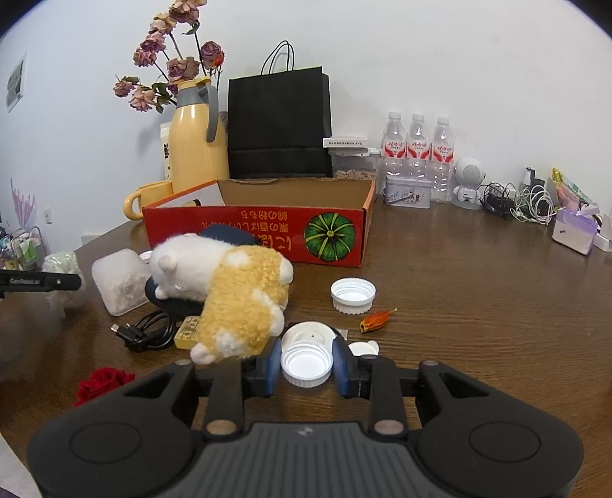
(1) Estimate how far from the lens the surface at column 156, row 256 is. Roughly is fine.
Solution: 21 centimeters
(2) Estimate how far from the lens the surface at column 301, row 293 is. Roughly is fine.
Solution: 29 centimeters
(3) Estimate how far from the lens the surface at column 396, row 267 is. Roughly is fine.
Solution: 33 centimeters
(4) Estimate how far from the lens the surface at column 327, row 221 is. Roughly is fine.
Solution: 31 centimeters
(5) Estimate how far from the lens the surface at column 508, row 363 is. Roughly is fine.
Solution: 18 centimeters
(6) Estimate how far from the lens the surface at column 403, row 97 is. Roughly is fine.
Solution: 60 centimeters
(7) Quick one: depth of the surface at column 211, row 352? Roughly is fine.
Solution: 16 centimeters
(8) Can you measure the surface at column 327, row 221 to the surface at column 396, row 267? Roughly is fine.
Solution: 10 centimeters
